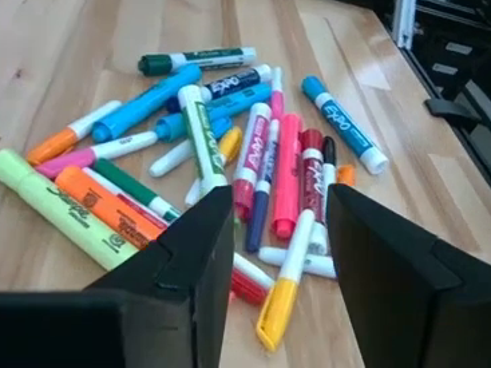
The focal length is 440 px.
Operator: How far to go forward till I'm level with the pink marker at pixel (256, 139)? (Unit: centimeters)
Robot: 21.0 cm
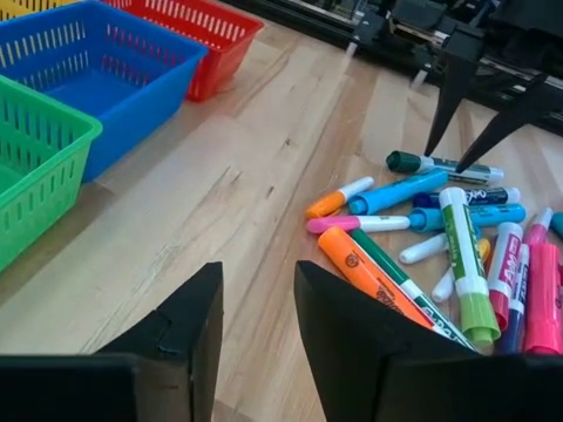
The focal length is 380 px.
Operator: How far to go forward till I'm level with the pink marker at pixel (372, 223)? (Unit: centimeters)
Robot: 15.5 cm
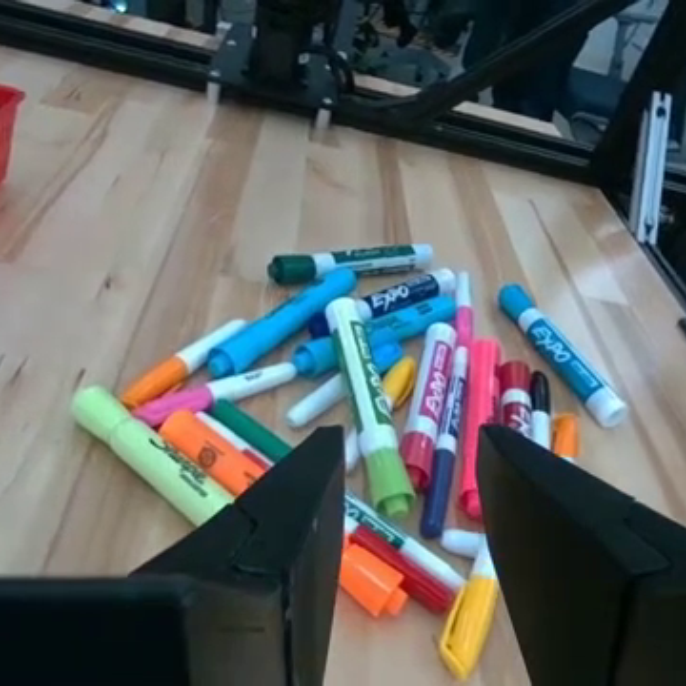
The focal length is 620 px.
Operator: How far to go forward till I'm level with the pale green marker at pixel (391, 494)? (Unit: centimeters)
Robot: 12.5 cm
